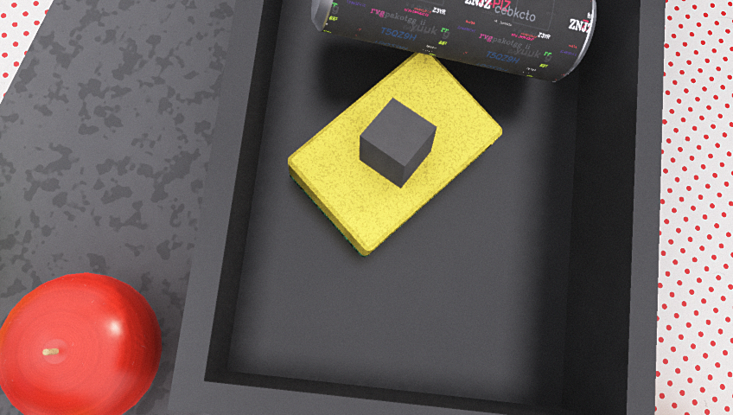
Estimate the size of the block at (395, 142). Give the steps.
True size ≈ 3.4 cm
Edge pixels: (376, 170), (416, 113)
Size in the image = √((416 - 376)² + (170 - 113)²) = 70 px
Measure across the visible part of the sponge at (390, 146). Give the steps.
True size ≈ 6.2 cm
Edge pixels: (353, 104), (434, 195)
Size in the image = √((434 - 353)² + (195 - 104)²) = 122 px
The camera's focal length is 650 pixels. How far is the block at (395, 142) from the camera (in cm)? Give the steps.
Depth = focal length · true size / size in the image = 650 · 3.4 / 70 = 31.6 cm
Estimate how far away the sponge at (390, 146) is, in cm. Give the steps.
Depth = focal length · true size / size in the image = 650 · 6.2 / 122 = 33.0 cm
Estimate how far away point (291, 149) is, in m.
0.356
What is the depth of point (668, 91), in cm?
38.6
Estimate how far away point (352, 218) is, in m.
0.321
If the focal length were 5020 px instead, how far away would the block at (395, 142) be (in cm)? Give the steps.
Depth = focal length · true size / size in the image = 5020 · 3.4 / 70 = 243.8 cm
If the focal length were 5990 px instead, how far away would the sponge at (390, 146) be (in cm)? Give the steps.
Depth = focal length · true size / size in the image = 5990 · 6.2 / 122 = 304.4 cm
